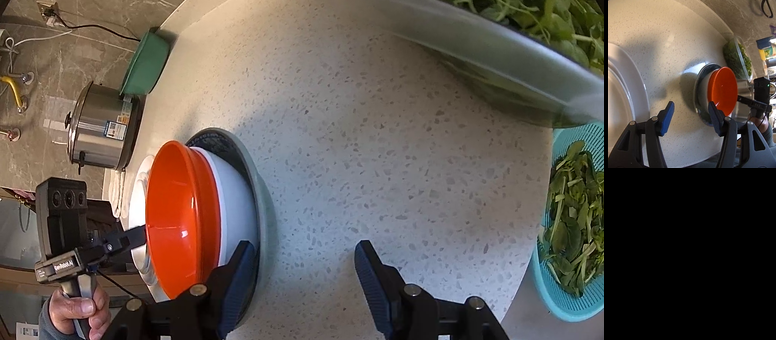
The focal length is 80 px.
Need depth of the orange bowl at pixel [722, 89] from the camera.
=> About 20.3 cm.
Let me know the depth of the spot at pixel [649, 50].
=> About 13.9 cm.
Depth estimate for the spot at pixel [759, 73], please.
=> About 67.7 cm.
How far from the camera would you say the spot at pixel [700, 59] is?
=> About 23.4 cm.
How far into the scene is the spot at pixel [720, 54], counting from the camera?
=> About 33.7 cm.
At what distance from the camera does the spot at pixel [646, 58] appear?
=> About 13.5 cm.
